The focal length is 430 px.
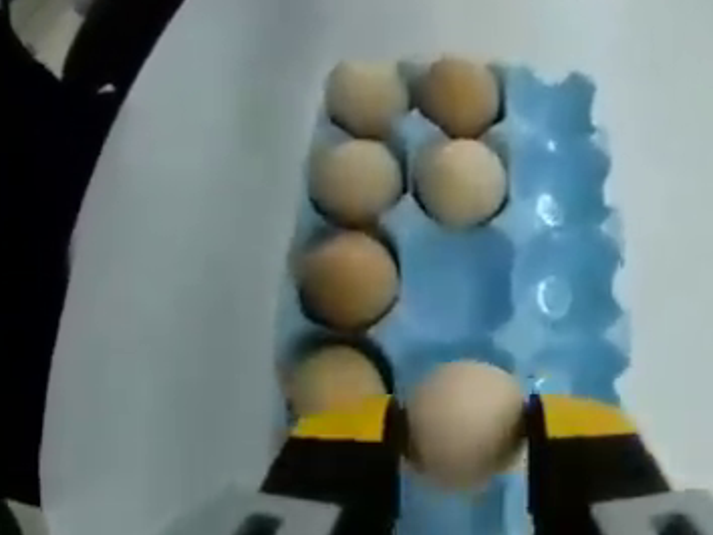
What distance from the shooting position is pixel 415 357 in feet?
0.530

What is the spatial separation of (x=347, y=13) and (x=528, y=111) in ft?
0.530

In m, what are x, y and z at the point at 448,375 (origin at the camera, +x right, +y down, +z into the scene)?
(0.025, 0.031, 0.117)

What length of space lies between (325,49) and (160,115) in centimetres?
13.1

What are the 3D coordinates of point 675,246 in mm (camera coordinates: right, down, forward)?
(167, -6, 178)

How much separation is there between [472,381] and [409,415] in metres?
0.020

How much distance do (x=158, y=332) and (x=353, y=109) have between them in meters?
0.164

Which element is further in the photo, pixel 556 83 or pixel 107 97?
pixel 107 97

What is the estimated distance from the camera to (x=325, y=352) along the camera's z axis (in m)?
0.163

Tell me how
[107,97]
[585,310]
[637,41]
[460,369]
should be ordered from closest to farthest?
[460,369], [585,310], [637,41], [107,97]

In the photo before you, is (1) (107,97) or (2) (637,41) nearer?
(2) (637,41)

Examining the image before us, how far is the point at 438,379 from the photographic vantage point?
0.117 meters

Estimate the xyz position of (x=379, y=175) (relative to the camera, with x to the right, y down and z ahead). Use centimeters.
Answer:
(0.9, -3.8, 17.5)

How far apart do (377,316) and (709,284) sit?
6.94 inches

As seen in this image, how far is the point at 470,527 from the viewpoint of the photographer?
0.476ft

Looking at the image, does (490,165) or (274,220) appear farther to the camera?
(274,220)

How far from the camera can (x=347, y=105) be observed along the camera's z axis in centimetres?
19.0

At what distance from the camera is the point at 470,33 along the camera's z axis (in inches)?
9.48

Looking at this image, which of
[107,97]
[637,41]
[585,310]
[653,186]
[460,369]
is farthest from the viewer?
[107,97]

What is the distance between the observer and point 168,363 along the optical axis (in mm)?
219

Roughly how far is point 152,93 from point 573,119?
0.298 metres

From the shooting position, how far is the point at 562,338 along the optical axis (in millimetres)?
159

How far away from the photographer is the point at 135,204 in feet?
0.837
